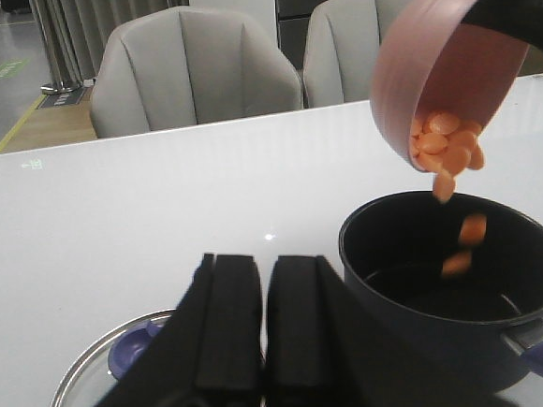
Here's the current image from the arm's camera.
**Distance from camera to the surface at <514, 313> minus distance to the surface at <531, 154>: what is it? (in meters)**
Approx. -0.27 m.

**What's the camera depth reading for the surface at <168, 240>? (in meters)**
Approx. 0.56 m.

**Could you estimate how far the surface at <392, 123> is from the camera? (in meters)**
Approx. 0.28 m.

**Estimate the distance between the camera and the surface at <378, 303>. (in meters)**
Approx. 0.33 m.

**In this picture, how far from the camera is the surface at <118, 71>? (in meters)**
Approx. 1.03 m.

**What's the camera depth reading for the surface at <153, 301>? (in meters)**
Approx. 0.47 m.

